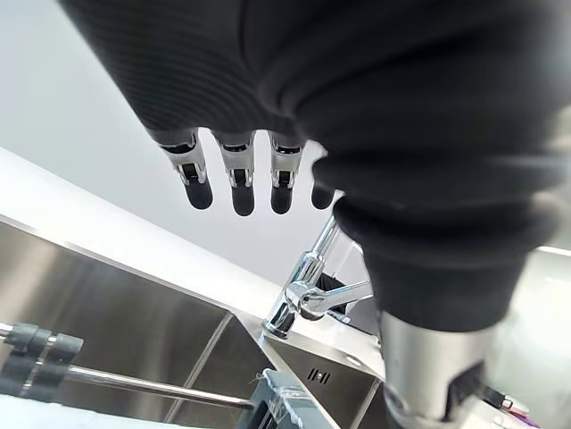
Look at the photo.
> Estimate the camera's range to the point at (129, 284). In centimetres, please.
About 34.0 centimetres
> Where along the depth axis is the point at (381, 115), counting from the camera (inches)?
About 1.7 inches
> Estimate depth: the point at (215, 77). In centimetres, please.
About 5.5 centimetres
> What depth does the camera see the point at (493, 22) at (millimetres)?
About 34 millimetres
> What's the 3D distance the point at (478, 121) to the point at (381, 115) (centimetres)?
About 1.4 centimetres
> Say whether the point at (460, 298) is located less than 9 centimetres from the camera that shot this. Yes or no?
Yes
